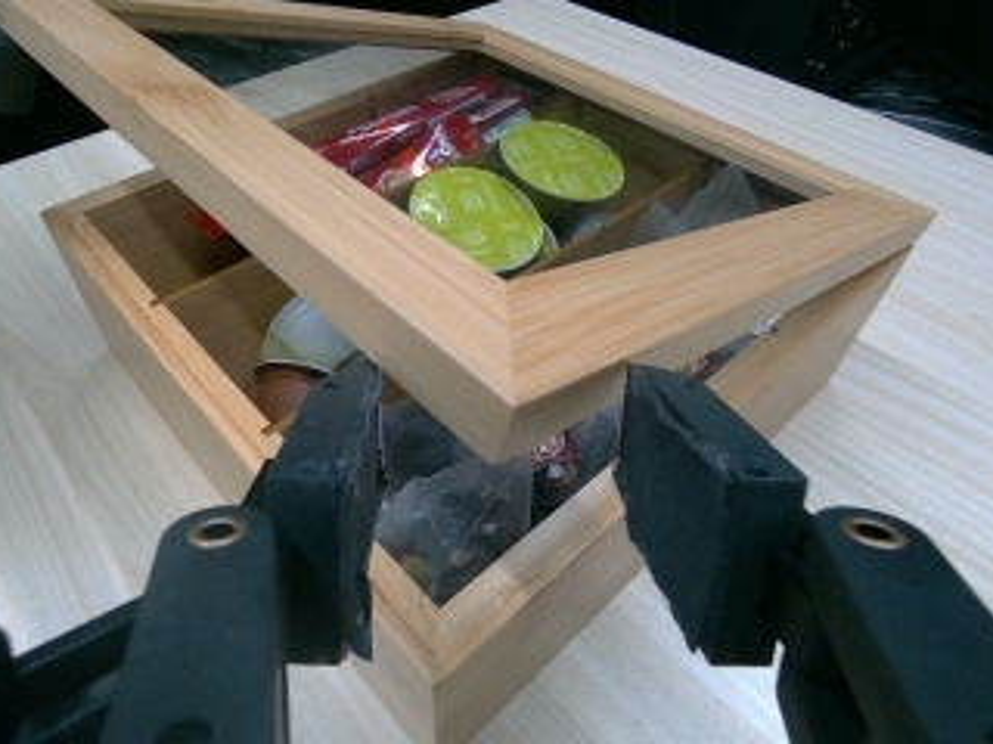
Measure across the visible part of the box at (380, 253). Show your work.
Actual span ≈ 29.7 cm
Edges: (63, 250), (901, 260)
Span in pixels = √((901 - 63)² + (260 - 250)²) = 838 px
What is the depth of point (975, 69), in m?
1.584
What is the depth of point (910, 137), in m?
0.444
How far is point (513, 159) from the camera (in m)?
0.272
